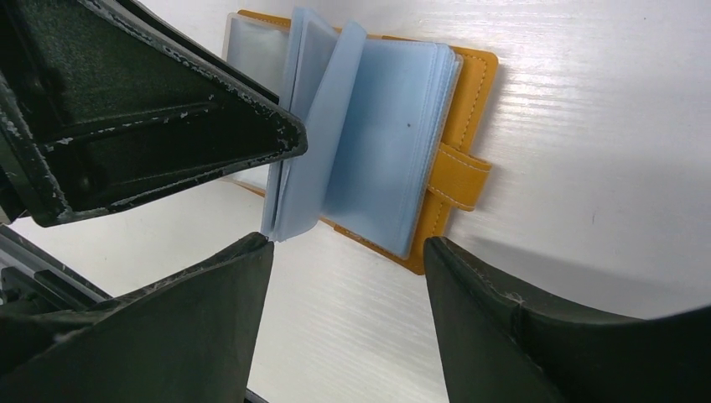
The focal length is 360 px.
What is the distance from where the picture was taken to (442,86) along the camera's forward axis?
0.512 ft

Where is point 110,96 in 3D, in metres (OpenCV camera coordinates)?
(-0.075, -0.032, 0.111)

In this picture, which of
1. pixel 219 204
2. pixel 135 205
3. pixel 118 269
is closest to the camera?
pixel 135 205

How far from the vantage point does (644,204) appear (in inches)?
5.58

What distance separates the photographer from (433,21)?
0.565 feet

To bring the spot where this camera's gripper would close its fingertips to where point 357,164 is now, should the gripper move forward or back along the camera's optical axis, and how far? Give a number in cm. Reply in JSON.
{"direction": "forward", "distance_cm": 3.1}

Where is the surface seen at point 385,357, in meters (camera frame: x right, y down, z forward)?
(0.019, 0.090, 0.206)

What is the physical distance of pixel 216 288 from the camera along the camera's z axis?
0.301 ft

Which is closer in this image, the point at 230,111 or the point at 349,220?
the point at 230,111

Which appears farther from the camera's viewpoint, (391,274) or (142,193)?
(391,274)

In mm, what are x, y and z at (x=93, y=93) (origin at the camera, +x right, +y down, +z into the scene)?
(-79, -33, 109)

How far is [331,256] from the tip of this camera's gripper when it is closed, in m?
0.069

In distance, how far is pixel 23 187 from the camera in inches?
4.09

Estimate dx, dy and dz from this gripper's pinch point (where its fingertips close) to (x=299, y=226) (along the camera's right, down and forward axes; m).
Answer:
(-0.021, -0.006, 0.014)

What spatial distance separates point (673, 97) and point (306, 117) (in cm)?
14.0

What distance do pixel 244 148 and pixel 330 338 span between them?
0.463 ft

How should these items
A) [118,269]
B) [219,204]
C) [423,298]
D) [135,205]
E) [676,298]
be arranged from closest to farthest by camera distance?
[135,205], [676,298], [423,298], [219,204], [118,269]

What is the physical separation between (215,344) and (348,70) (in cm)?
11.8

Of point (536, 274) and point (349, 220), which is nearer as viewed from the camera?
point (536, 274)

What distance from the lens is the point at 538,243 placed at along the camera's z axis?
0.530 feet

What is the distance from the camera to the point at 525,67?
156mm

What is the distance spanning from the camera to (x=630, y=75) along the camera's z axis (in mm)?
139

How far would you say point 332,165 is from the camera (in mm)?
173

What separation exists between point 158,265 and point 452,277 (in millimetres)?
273

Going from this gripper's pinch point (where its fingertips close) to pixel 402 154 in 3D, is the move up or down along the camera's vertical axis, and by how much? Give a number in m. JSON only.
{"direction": "up", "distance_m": 0.039}

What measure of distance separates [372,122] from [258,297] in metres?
0.094

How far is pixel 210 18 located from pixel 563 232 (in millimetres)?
246
